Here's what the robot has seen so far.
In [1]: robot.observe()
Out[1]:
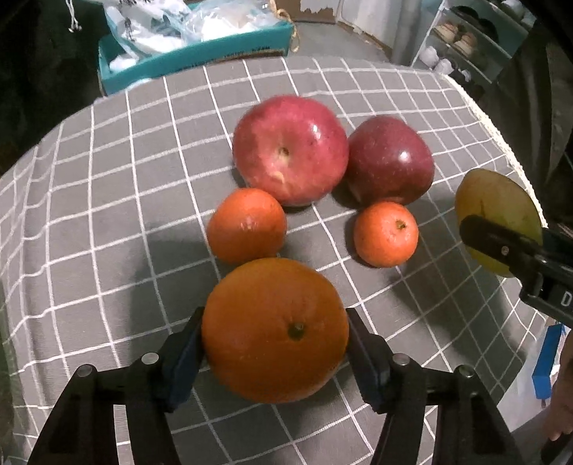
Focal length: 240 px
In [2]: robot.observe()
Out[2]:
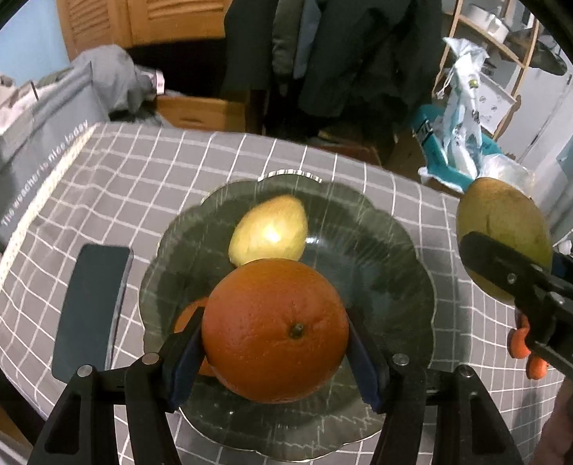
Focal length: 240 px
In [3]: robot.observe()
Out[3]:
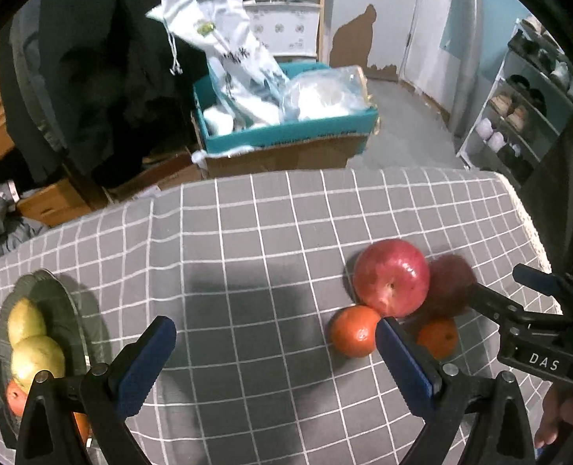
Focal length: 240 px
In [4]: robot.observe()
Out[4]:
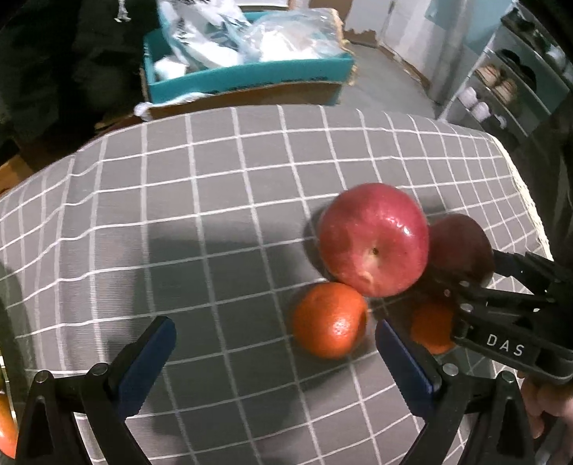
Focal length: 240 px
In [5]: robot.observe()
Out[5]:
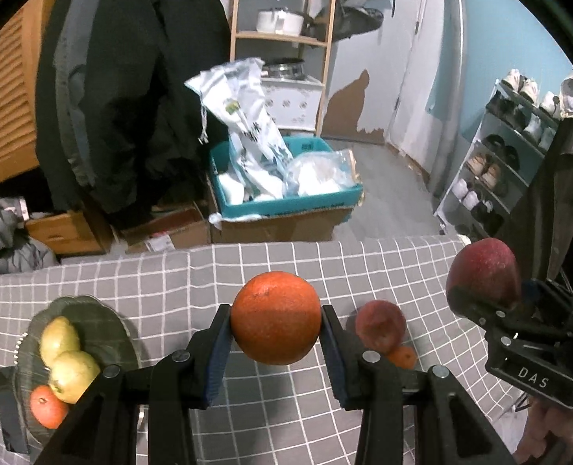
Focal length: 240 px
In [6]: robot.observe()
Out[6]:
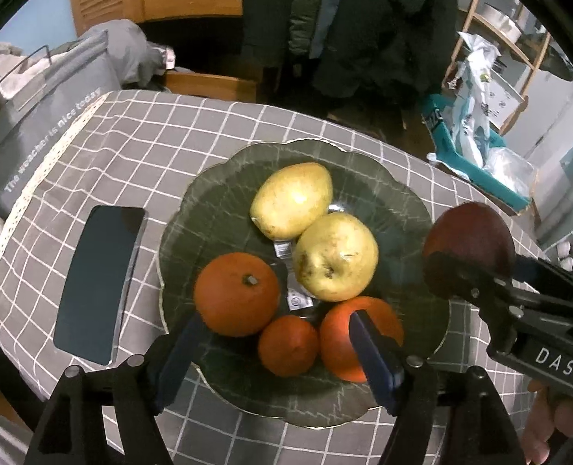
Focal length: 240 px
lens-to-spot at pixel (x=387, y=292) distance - 21.1 cm
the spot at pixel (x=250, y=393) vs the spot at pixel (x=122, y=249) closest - The spot at pixel (x=250, y=393)
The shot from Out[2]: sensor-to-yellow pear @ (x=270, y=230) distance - 18.8 cm
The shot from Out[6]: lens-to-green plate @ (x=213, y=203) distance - 21.0 cm
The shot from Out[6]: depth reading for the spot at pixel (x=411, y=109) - 50.8 cm
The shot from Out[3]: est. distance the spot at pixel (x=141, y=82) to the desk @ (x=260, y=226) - 44.4 cm
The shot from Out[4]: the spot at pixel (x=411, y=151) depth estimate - 22.9 cm
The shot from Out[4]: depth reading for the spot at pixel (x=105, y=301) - 11.8 cm
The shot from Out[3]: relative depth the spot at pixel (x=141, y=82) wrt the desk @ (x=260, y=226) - 11.9 cm
